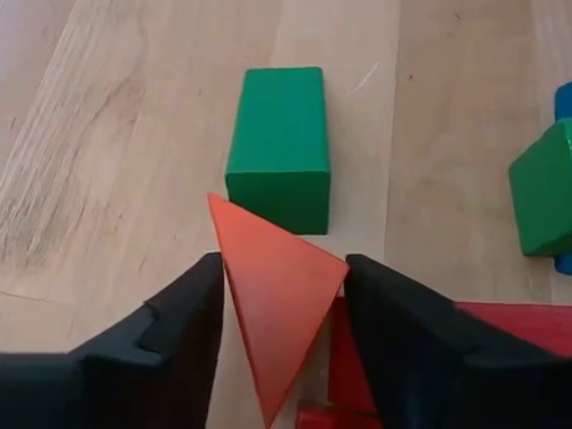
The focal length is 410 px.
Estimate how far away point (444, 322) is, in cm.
6.7
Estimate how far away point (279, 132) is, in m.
0.121
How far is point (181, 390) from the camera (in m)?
0.067
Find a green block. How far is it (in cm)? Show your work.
Pixel: (279, 142)
Edge pixels: (229, 150), (328, 150)
Apparent span = 328 − 229 = 99 px
Actual span ≈ 2.8 cm
Depth = focal length × actual span ÷ apparent span = 410 × 2.8 ÷ 99 = 11.6 cm
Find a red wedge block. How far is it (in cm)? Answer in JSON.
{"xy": [274, 291], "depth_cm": 9.6}
